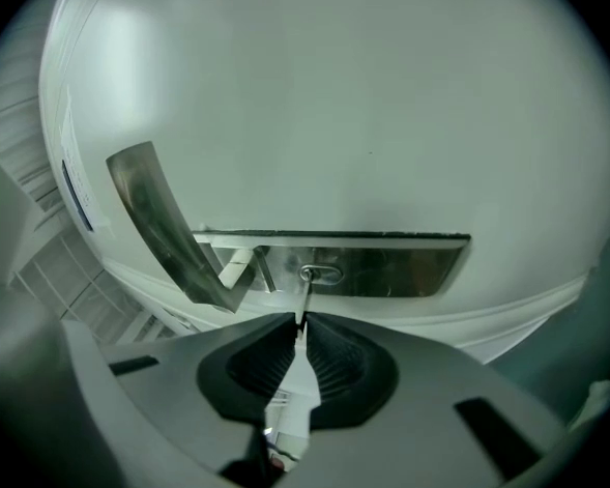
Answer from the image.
Q1. Find the distance between the oval keyhole at [321, 274] and the camera. Answer in m.
A1. 0.13 meters

Q2. closer to camera: the spot at pixel [310, 216] or the spot at pixel [247, 339]?
A2. The spot at pixel [247, 339]

Q3. depth check: the spot at pixel [235, 195] vs the spot at pixel [393, 184], which is farther
A3. The spot at pixel [235, 195]

Q4. Estimate how far from the lens the lock plate at [382, 266] is. Answer in m.
A4. 0.12 meters

Q5. Is the spot at pixel [409, 259] at a shallower depth than the spot at pixel [429, 204]? Yes or no?
A5. No

